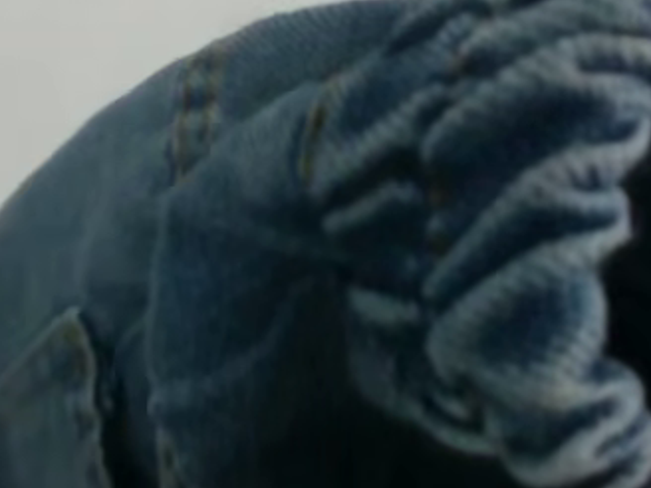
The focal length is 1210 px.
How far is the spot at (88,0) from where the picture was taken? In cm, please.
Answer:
42.1 cm
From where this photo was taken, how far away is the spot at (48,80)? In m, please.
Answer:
0.401 m
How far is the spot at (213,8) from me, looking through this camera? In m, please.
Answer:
0.434 m
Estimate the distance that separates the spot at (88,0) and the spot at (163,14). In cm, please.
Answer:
2.6 cm
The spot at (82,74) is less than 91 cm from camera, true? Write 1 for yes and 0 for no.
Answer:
1
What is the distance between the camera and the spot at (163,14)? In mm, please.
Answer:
426 mm
